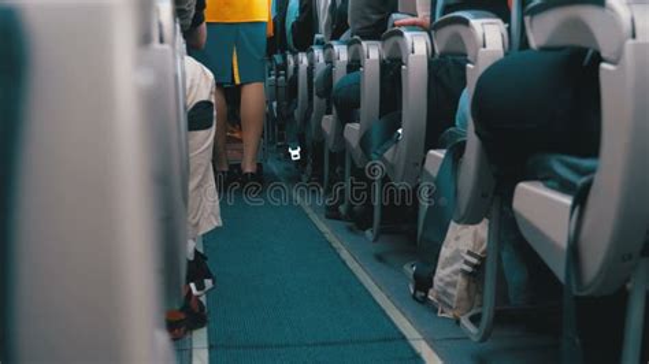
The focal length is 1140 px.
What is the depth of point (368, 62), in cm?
461.5
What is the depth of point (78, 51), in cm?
213.0
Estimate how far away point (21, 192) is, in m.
2.166
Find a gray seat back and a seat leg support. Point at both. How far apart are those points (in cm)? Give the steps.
Gray seat back: at (479, 55), depth: about 329.3 cm
Seat leg support: at (489, 282), depth: about 354.8 cm
Offset in the image plane: about 68.3 cm
Depth offset = 354.8 - 329.3 = 25.5 cm
Total distance = sqrt(offset in the image plane^2 + depth offset^2) = sqrt(68.3^2 + 25.5^2) = 72.9 cm
